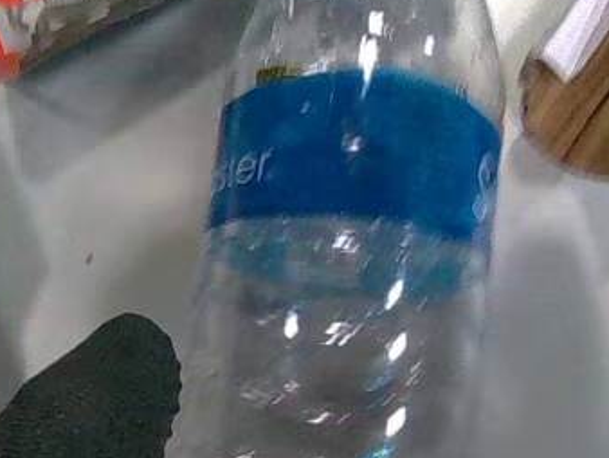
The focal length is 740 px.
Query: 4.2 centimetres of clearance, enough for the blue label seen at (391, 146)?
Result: yes
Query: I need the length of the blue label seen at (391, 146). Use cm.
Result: 5.0 centimetres
